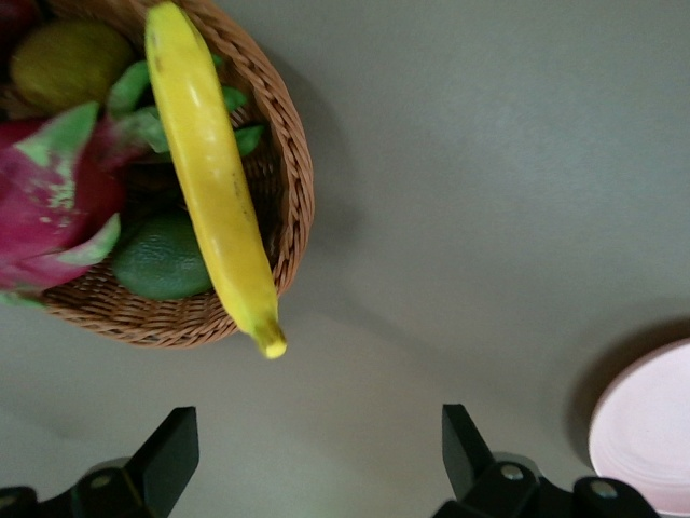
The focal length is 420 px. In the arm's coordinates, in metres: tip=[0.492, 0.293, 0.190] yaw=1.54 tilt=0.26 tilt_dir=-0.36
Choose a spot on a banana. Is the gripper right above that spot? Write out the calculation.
Banana: at (185, 83)
Going straight down, the gripper lands at: (351, 252)
Offset right in the image: about -0.080 m
Offset up in the image: about 0.124 m
Image right, in the arm's axes = (cos(yaw), sin(yaw)) = (cos(1.54), sin(1.54)) = (0.031, 1.000)
Image up, in the arm's axes = (-sin(yaw), cos(yaw)) = (-1.000, 0.031)
Move = offset right * image right + offset up * image up = -0.080 * (0.031, 1.000) + 0.124 * (-1.000, 0.031) = (-0.126, -0.076) m
Target = tip + move = (0.492, 0.293) + (-0.126, -0.076) = (0.366, 0.217) m
Length of the move = sqrt((-0.126)^2 + (-0.076)^2) = 0.147 m
Lined up (within 0.02 m)? 0.147 >= 0.02, so no
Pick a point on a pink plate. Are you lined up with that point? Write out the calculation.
Pink plate: at (640, 418)
Going straight down, the gripper lands at: (351, 252)
Offset right in the image: about 0.261 m
Offset up in the image: about -0.155 m
Image right, in the arm's axes = (cos(yaw), sin(yaw)) = (cos(1.54), sin(1.54)) = (0.031, 1.000)
Image up, in the arm's axes = (-sin(yaw), cos(yaw)) = (-1.000, 0.031)
Move = offset right * image right + offset up * image up = 0.261 * (0.031, 1.000) + (-0.155) * (-1.000, 0.031) = (0.163, 0.256) m
Target = tip + move = (0.492, 0.293) + (0.163, 0.256) = (0.655, 0.549) m
Length of the move = sqrt(0.163^2 + 0.256^2) = 0.303 m
Lined up (within 0.02 m)? 0.303 >= 0.02, so no
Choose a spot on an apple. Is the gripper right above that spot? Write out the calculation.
Apple: at (19, 24)
Going straight down, the gripper lands at: (351, 252)
Offset right in the image: about -0.205 m
Offset up in the image: about 0.162 m
Image right, in the arm's axes = (cos(yaw), sin(yaw)) = (cos(1.54), sin(1.54)) = (0.031, 1.000)
Image up, in the arm's axes = (-sin(yaw), cos(yaw)) = (-1.000, 0.031)
Move = offset right * image right + offset up * image up = -0.205 * (0.031, 1.000) + 0.162 * (-1.000, 0.031) = (-0.168, -0.200) m
Target = tip + move = (0.492, 0.293) + (-0.168, -0.200) = (0.324, 0.093) m
Length of the move = sqrt((-0.168)^2 + (-0.200)^2) = 0.261 m
Lined up (within 0.02 m)? 0.261 >= 0.02, so no
